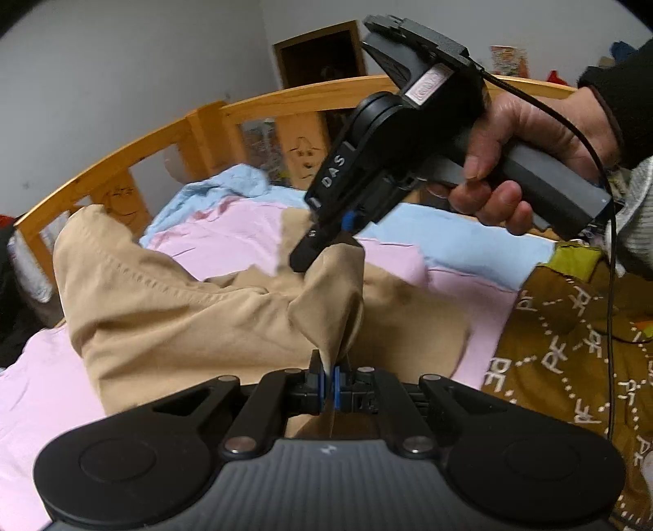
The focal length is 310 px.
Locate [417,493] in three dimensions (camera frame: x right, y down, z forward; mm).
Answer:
(17, 39, 45)

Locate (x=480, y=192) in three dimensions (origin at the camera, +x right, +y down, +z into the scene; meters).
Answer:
(0.099, -0.058, 0.175)

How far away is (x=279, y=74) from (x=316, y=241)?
2.88m

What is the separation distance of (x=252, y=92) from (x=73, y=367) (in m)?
2.68

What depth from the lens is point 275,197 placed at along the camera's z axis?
0.65 meters

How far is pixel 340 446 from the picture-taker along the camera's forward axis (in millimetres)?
60

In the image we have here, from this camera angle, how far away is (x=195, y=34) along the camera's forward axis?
165.2cm

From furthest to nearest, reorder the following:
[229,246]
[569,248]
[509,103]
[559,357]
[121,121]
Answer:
[121,121]
[229,246]
[569,248]
[559,357]
[509,103]

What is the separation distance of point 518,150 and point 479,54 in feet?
7.43

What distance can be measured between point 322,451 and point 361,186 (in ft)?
0.57

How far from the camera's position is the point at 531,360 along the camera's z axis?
228 millimetres

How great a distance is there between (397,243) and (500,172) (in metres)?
0.27

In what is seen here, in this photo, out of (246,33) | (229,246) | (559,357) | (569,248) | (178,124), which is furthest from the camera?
(246,33)

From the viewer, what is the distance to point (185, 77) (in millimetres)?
1761

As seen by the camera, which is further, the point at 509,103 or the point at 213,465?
the point at 509,103

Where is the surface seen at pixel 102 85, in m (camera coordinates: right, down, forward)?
(-1.498, -1.309, 1.281)

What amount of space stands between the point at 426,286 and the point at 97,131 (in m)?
2.18

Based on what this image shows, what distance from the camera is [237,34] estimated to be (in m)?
1.93

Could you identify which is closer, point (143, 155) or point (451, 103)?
point (451, 103)

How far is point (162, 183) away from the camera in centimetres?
189.4

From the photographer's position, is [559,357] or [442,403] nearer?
[442,403]

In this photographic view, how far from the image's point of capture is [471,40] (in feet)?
4.87

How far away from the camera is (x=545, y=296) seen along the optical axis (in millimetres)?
276
